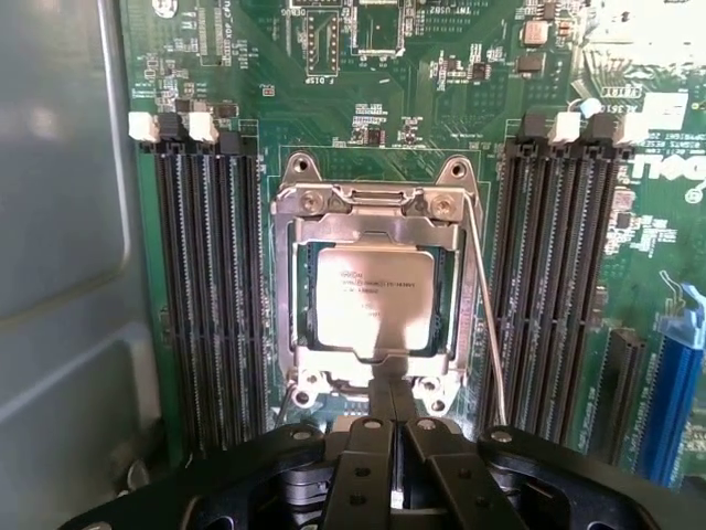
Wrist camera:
how far between the green circuit board at 364,110 and the cpu cover at 370,226
(Unit: cm) Round it. Answer in a sentence.
=> They're about 4cm apart.
Find the real distance, not the image one, between the point at 565,301 and the point at 543,345. (Unit: cm) Round it. Tell me briefly.
=> Estimated: 2cm.
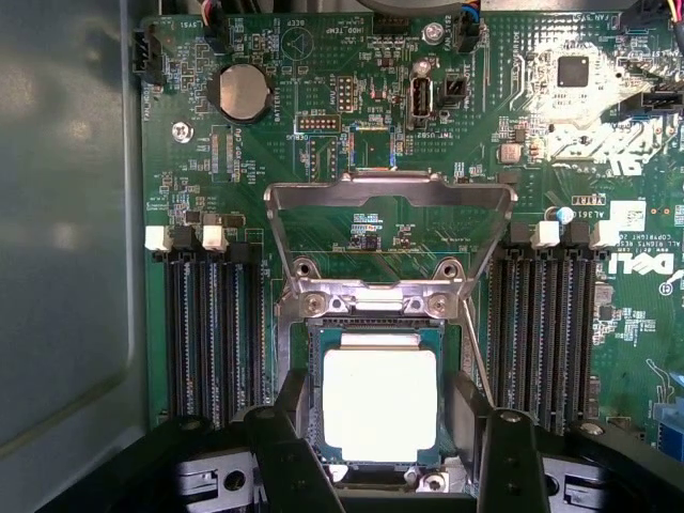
how far between the point at 558,67 and the thin locking lever at 477,359
(Unit: cm) Round it. Answer in a sentence.
=> They're about 11cm apart.
Find the real distance, not the image one, between the point at 416,36 and the green motherboard at 321,86. (Unit: cm) Round it. Tell me briefly.
=> Estimated: 4cm.
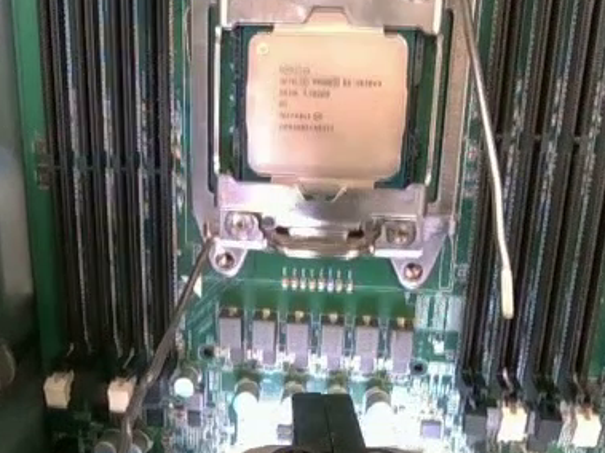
how far between the point at 465,366 and the cpu at 324,104
(Unit: cm) Round it. Answer in a sentence.
=> They're about 9cm apart.
Find the real distance, not the image one, between the point at 88,59 and the point at 537,425. (Unit: cm) Round it. Tell me briefly.
=> Estimated: 16cm.
